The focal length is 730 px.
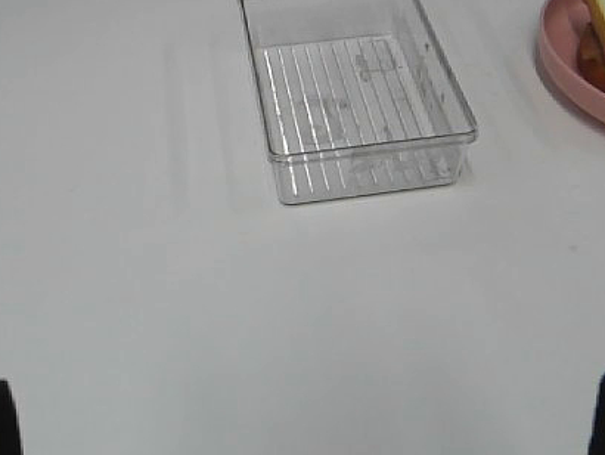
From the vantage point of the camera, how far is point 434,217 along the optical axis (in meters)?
0.472

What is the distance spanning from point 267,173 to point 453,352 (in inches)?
7.02

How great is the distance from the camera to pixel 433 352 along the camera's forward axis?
1.330 feet

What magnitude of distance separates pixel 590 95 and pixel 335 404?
291mm

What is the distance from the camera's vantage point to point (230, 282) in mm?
438

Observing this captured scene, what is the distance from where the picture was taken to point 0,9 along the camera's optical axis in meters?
0.630

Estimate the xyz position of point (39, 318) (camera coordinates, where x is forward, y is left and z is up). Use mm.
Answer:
(423, 152, -52)

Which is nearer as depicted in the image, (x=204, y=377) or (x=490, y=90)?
(x=204, y=377)

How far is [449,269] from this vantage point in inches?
17.46

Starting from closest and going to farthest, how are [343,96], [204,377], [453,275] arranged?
[204,377], [453,275], [343,96]

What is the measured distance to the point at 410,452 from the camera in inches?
14.43

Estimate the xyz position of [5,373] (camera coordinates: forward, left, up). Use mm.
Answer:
(400, 162, -79)

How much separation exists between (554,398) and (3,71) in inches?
18.20

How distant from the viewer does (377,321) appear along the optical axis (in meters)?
0.419

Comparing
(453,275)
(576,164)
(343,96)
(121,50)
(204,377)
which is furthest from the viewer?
(121,50)

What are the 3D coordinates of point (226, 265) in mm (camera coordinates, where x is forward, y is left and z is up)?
(448, 47, -23)

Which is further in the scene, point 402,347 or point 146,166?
point 146,166

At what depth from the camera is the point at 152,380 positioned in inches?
15.57

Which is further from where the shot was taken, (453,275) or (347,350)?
(453,275)

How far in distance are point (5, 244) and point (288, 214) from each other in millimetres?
179

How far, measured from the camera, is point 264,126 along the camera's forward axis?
479 millimetres

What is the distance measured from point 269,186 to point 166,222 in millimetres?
73

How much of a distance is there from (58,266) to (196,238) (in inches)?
3.36
